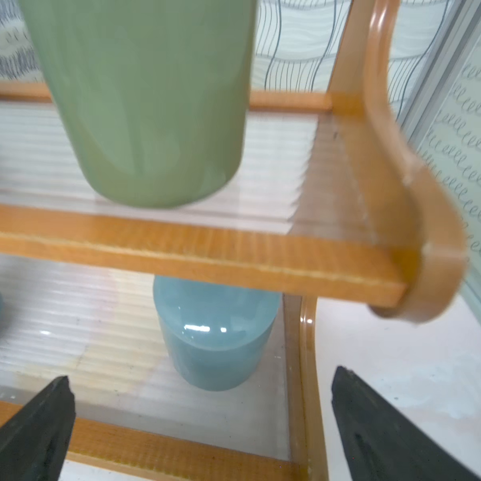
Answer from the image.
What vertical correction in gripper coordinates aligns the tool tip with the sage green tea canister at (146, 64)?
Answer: It's 0.094 metres up.
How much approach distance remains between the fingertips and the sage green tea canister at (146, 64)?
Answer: Something like 0.020 metres.
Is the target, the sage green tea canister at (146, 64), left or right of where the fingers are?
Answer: Left, as far as I can tell.
